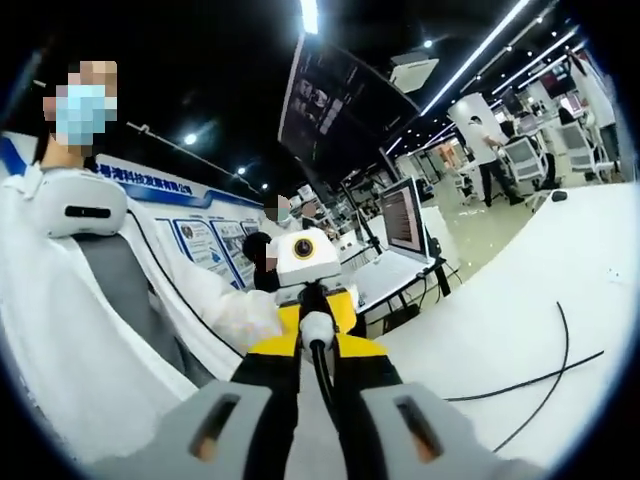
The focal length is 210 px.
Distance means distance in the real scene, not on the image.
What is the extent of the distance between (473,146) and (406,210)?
351.5 cm

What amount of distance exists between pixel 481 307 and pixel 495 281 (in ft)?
0.385

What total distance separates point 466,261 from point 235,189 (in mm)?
3838

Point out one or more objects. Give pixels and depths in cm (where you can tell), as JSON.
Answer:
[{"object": "black cable", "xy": [320, 375]}, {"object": "gland", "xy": [315, 328], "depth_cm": 11.6}]

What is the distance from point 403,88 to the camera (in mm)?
2532

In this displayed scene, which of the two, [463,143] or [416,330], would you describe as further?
[463,143]

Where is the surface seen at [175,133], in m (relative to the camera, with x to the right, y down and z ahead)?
(-1.799, -1.338, 1.910)

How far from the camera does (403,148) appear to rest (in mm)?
5235

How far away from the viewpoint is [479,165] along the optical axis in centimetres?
271.6

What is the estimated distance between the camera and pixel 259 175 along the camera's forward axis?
164.81 inches

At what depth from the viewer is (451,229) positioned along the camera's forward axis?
3196 millimetres

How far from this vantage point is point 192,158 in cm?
252.7

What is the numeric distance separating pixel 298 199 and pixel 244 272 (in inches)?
94.39

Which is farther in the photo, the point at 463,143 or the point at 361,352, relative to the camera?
the point at 463,143

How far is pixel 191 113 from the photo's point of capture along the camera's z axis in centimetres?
181.1

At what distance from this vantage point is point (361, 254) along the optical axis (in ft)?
4.835

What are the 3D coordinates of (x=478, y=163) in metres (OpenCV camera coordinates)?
(2.759, -1.346, 2.711)

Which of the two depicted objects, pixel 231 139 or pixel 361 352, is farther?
pixel 231 139
